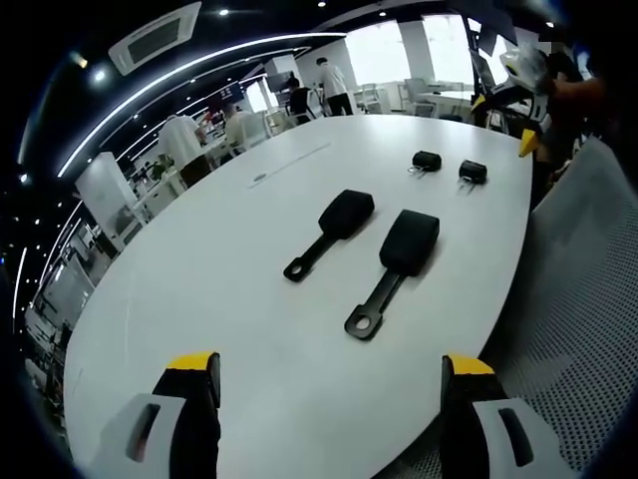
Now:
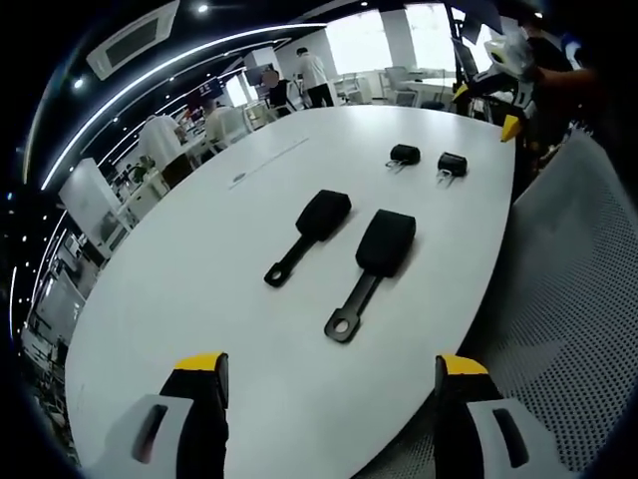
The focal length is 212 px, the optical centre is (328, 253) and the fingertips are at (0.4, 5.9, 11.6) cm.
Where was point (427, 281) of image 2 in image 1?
[450, 282]
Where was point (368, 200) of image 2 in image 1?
[390, 203]
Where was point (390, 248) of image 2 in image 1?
[414, 247]
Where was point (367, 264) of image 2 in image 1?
[391, 263]
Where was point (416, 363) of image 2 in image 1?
[435, 364]
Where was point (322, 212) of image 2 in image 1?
[345, 211]
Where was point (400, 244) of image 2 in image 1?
[424, 245]
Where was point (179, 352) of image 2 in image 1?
[185, 346]
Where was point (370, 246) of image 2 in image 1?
[394, 245]
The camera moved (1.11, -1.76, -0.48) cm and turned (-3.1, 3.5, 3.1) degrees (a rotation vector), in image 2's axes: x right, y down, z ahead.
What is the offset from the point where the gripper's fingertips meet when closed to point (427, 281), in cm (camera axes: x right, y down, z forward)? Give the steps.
In image 1: (450, 282)
Lens distortion: large, but it mostly cancels out here
Without the rotation = (450, 282) rotated by (3.1, -3.5, -3.1) degrees = (434, 264)
Shift in y = 264 - 281 = -17 px
Pixels from centre = 264 - 253 = 11 px
Depth = (focal length * move down - pixels from centre * move ahead) / shift = (212 * (-1.76) - 11 * (-0.48)) / (-17) = (-373.12 - (-5.28)) / (-17) = -367.84 / (-17) = 21.6 cm
Right of the camera ≈ 10.9 cm
Down from the camera ≈ 3.1 cm
From the fingertips = (right, down, depth) - fingertips = (10.9, 3.1, 21.6) - (0.4, 5.9, 11.6) = (10.5, -2.8, 10.0) cm
Between the fingers? no
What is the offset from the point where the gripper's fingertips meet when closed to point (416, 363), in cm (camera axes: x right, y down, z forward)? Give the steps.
In image 1: (435, 364)
Lens distortion: too large to triangulate
Depth ≈ 16.5 cm
Right of the camera ≈ 8.1 cm
Down from the camera ≈ 10.2 cm
From the fingertips = (right, down, depth) - fingertips = (8.1, 10.2, 16.5) - (0.4, 5.9, 11.6) = (7.7, 4.3, 4.9) cm
Between the fingers? no
